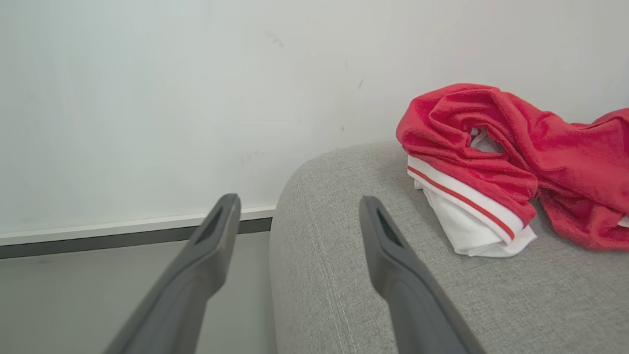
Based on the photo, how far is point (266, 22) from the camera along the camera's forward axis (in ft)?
1.652

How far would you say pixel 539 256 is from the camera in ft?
0.687

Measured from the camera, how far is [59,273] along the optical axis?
2.011 feet

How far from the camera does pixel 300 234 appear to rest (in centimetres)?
29.5

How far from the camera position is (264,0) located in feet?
1.598

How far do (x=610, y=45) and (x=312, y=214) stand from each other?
2.610ft

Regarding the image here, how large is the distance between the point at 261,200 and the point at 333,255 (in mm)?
463

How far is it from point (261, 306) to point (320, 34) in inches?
20.18

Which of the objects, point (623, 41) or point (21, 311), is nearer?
point (21, 311)

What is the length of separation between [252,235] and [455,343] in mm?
709

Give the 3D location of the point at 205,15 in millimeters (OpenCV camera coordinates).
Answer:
(-175, -260, 481)

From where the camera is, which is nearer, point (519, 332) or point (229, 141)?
point (519, 332)

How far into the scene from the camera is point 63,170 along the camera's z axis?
56.2 cm

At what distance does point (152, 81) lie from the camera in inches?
20.31

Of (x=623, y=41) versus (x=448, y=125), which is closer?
(x=448, y=125)

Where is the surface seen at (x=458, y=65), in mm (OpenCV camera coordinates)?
(285, -222, 608)

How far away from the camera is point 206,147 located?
1.964 feet

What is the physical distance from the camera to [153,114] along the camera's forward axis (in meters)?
0.545

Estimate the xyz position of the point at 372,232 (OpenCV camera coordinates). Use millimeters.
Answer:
(17, 17, 90)

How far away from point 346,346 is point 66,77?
59.3cm

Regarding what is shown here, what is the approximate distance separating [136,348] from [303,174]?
12.40 inches

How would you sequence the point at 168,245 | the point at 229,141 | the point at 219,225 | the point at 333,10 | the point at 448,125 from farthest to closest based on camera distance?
the point at 168,245 > the point at 229,141 > the point at 333,10 > the point at 448,125 > the point at 219,225

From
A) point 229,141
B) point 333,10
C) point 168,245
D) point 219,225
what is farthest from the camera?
point 168,245
